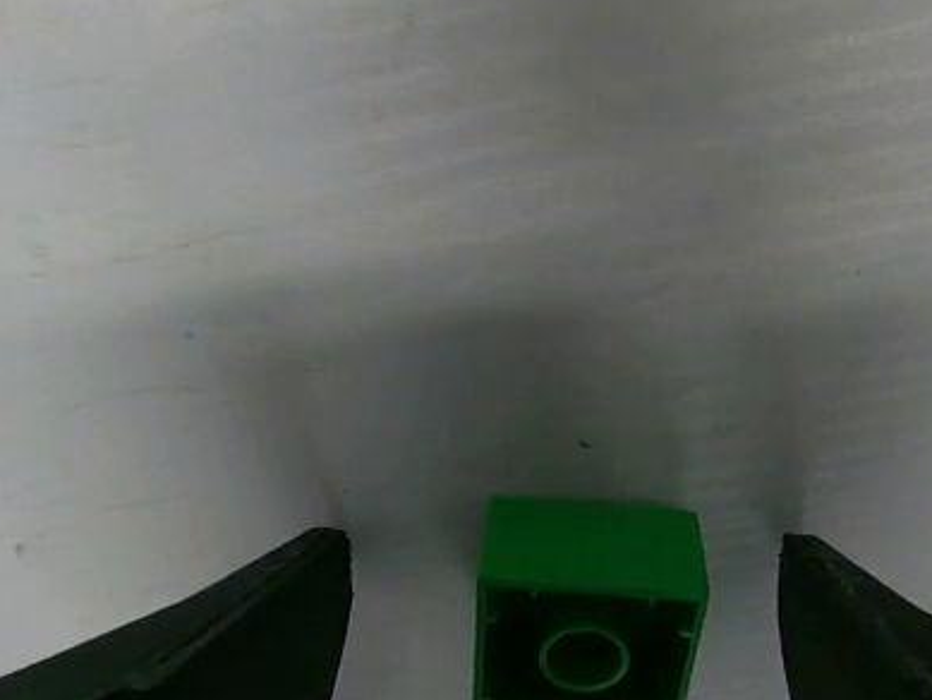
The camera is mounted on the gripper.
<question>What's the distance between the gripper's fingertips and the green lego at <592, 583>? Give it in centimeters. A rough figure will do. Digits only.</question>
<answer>2</answer>
